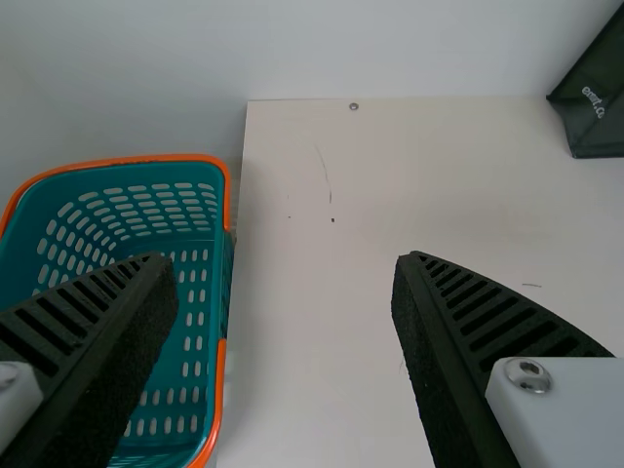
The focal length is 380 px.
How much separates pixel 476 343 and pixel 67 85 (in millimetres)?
664

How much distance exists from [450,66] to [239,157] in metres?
0.384

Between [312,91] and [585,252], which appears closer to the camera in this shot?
[585,252]

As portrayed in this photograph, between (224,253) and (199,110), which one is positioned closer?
(224,253)

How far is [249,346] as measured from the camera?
0.421 meters

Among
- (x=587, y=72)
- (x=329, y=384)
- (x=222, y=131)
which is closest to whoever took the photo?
(x=329, y=384)

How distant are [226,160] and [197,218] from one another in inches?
7.25

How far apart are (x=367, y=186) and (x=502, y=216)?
0.586 feet

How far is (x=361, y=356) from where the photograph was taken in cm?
41.5

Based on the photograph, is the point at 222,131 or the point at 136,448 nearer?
the point at 136,448

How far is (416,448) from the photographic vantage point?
37.4 cm

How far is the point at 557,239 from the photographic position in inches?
18.66

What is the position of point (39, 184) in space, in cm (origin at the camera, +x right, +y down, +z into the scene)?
(-32.6, -5.2, 45.0)

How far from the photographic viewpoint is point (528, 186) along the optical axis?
0.509m

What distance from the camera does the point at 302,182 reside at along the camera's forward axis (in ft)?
1.695

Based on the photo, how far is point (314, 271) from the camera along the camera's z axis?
1.507 ft

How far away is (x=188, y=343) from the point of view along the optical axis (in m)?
0.497

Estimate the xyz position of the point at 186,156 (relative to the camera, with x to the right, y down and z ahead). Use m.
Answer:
(-0.155, -0.088, 0.469)

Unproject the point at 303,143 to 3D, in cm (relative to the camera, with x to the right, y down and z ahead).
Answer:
(-1.2, -12.1, 54.6)

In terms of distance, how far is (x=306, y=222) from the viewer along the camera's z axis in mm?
489

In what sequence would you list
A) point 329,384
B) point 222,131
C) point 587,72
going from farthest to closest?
point 222,131 → point 587,72 → point 329,384

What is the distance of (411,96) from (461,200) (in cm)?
19.1

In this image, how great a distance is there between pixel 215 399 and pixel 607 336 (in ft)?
1.392
